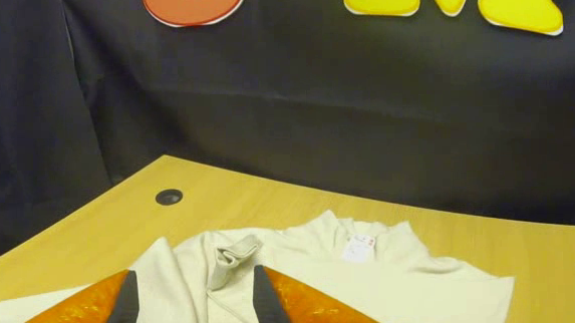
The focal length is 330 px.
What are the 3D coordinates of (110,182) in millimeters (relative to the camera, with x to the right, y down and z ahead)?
(-549, 82, 904)

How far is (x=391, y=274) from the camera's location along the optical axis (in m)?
0.406

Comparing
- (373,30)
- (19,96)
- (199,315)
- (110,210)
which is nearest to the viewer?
(199,315)

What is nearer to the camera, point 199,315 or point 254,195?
point 199,315

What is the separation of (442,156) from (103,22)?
83.0 centimetres

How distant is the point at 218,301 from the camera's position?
0.352 metres

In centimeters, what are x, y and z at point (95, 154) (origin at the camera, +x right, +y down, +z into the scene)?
(-56.6, -1.5, 84.0)

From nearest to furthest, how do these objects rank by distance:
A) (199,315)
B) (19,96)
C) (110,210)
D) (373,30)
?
(199,315), (373,30), (110,210), (19,96)

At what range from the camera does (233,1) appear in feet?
1.715

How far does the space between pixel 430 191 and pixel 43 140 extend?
3.163 feet

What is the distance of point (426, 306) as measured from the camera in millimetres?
340

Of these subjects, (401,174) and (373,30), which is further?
(401,174)

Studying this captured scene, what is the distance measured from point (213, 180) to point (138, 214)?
18.1 cm

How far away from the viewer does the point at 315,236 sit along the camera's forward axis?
492 mm

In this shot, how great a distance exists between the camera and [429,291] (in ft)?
1.201

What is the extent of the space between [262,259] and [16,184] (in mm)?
794

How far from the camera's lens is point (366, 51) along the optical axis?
1.583 ft

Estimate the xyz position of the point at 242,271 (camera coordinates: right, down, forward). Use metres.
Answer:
(-0.053, 0.170, 0.414)

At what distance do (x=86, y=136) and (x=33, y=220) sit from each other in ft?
1.199

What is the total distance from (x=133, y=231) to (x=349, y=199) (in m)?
0.395

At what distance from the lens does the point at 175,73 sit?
650 millimetres

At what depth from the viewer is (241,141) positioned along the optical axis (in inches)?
26.45

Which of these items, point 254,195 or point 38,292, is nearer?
point 38,292
